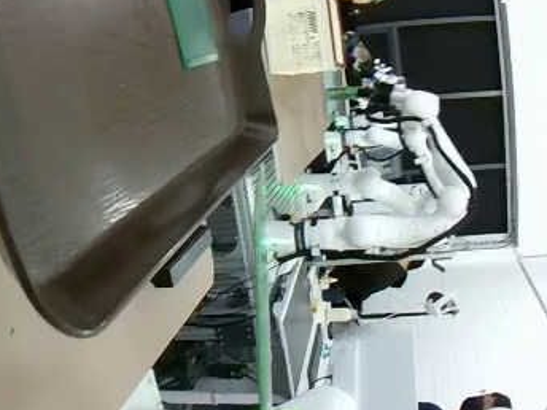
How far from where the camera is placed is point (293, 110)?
6.716ft

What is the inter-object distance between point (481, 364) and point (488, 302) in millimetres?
986

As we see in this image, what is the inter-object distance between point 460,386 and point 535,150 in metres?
2.865

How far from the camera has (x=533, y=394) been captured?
147.08 inches

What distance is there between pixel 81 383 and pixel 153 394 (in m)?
0.447

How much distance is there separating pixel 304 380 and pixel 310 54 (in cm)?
131.8

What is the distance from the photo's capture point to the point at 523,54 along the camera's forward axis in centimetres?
536.8

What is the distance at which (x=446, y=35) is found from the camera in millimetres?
5591

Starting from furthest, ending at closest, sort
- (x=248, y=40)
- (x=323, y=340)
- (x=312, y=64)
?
(x=323, y=340) → (x=312, y=64) → (x=248, y=40)

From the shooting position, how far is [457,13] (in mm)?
5506

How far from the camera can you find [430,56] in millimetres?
5690

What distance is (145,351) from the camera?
2.519ft

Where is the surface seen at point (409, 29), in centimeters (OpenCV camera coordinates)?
(139.4, -183.9, 566.1)

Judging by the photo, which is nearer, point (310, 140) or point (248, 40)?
point (248, 40)

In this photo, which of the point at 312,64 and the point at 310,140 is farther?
the point at 310,140

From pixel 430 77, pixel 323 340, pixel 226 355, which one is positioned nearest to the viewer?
pixel 226 355

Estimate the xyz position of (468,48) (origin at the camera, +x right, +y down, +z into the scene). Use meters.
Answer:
(1.995, -1.650, 5.568)

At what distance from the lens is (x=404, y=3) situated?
220.87 inches

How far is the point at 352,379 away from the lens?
228.7cm

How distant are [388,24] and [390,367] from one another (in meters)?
4.341

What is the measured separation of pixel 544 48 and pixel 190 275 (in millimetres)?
5521

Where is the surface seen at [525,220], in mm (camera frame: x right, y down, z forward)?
(2732, 118, 5824)

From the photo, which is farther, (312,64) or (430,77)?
(430,77)
